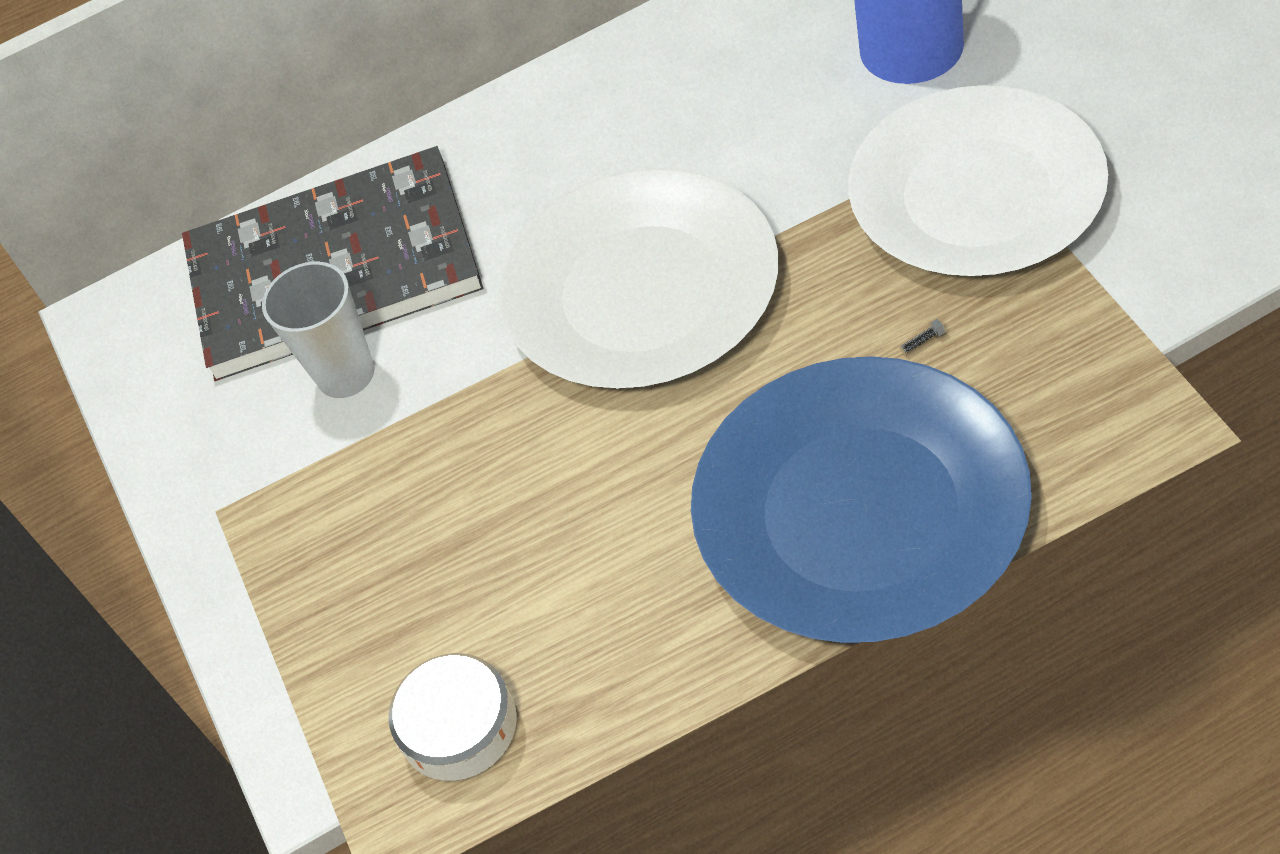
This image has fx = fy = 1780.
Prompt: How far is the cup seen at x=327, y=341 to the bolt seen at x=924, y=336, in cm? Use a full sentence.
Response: Measured in 3D, the distance from the cup seen at x=327, y=341 to the bolt seen at x=924, y=336 is 46 centimetres.

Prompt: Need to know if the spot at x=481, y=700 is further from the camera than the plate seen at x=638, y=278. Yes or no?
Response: no

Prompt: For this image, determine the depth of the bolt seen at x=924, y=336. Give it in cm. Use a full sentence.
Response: The estimated depth of the bolt seen at x=924, y=336 from the camera is 136 centimetres.

